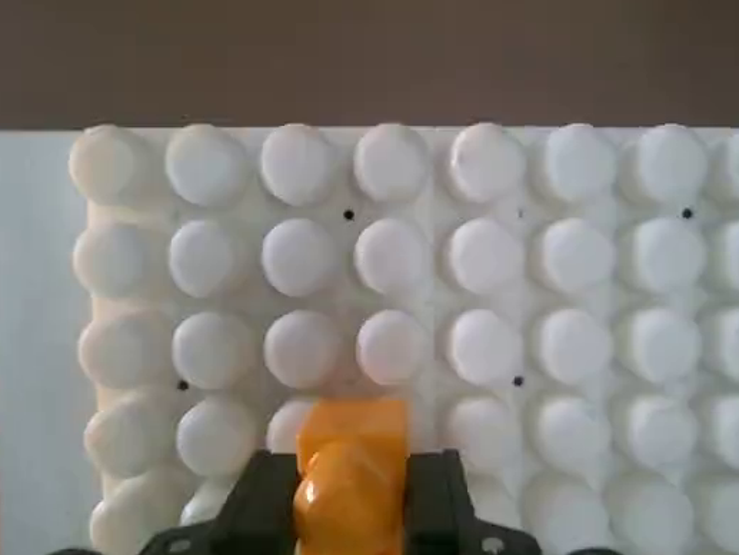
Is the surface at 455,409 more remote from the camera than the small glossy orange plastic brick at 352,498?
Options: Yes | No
Yes
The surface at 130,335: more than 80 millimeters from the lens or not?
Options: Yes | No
Yes
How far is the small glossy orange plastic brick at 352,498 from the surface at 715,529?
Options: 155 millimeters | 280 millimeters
155 millimeters
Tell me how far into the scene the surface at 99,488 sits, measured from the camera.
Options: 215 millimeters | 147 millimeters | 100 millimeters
215 millimeters
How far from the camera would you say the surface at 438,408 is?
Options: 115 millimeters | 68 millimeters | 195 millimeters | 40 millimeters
195 millimeters
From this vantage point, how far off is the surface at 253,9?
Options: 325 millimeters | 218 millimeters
218 millimeters
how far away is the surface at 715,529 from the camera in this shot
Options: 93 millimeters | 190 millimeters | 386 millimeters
190 millimeters
